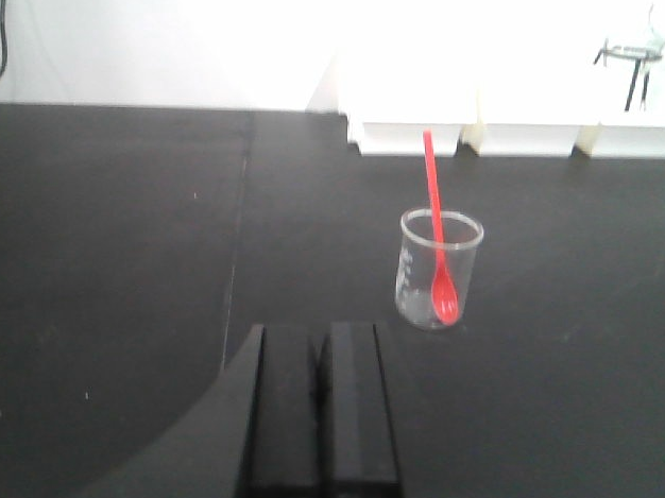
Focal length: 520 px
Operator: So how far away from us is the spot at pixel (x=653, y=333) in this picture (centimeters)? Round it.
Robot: Approx. 40 cm.
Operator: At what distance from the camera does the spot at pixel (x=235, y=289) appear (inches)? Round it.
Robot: Approx. 16 in.
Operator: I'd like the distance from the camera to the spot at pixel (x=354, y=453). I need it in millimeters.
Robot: Approx. 79 mm.
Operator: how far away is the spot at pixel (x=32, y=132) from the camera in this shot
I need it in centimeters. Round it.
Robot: Approx. 69 cm.
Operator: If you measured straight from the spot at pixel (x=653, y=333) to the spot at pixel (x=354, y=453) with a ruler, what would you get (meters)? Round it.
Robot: Approx. 0.40 m.
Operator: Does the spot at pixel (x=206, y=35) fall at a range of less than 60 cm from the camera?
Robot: No.
